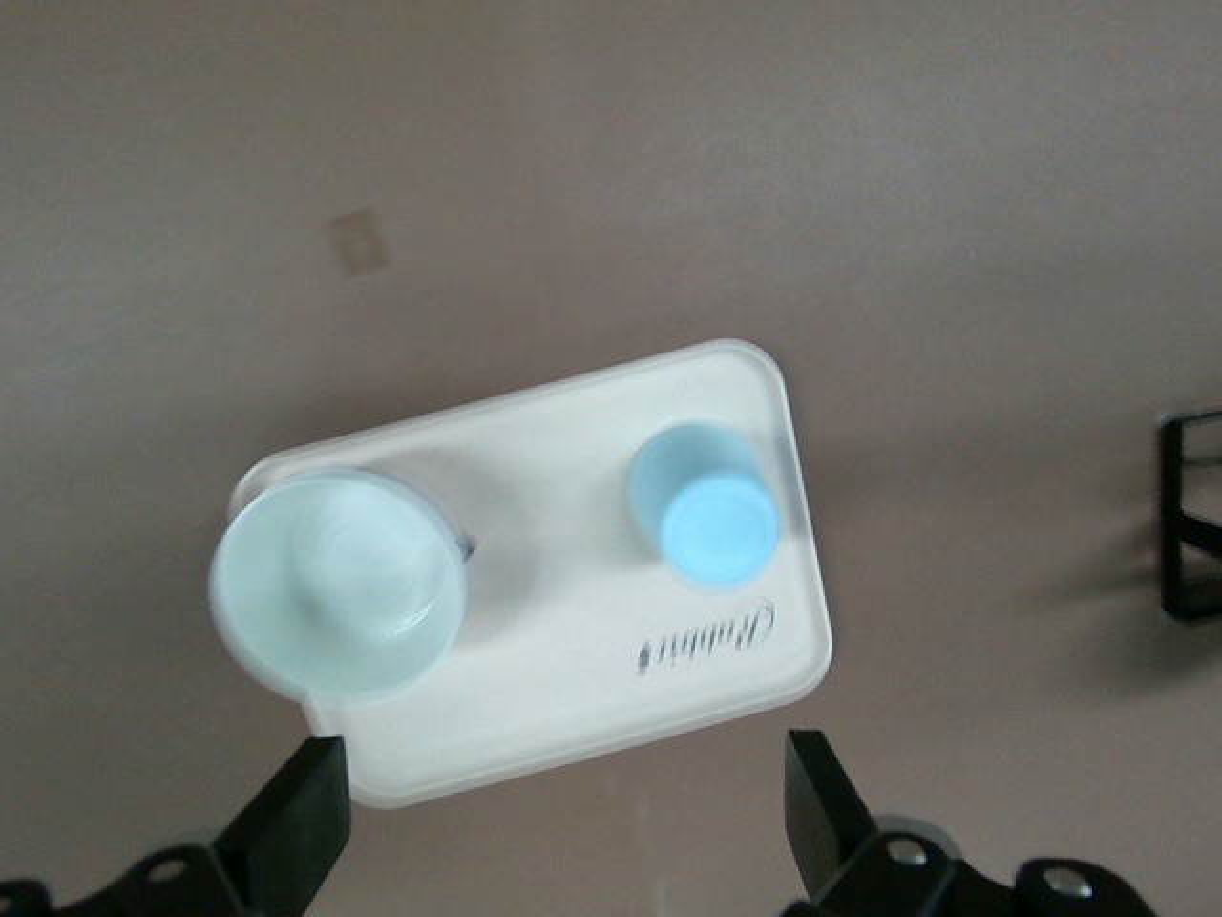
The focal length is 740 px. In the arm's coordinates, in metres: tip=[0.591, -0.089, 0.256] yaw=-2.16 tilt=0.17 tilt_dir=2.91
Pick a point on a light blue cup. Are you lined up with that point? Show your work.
Light blue cup: at (701, 501)
Going straight down, the gripper lands at: (569, 465)
Gap right in the image ≈ 0.059 m
Gap up in the image ≈ 0.003 m
Image right, in the arm's axes = (cos(yaw), sin(yaw)) = (cos(-2.16), sin(-2.16)) = (-0.556, -0.831)
Image up, in the arm's axes = (-sin(yaw), cos(yaw)) = (0.831, -0.556)
Move = gap right × image right + gap up × image up = 0.059 × (-0.556, -0.831) + 0.003 × (0.831, -0.556) = (-0.030, -0.051) m
Target = tip + move = (0.591, -0.089) + (-0.030, -0.051) = (0.561, -0.140) m
Length of the move = √((-0.030)² + (-0.051)²) = 0.059 m
Lined up (within 0.02 m)? 0.059 ≥ 0.02, so no
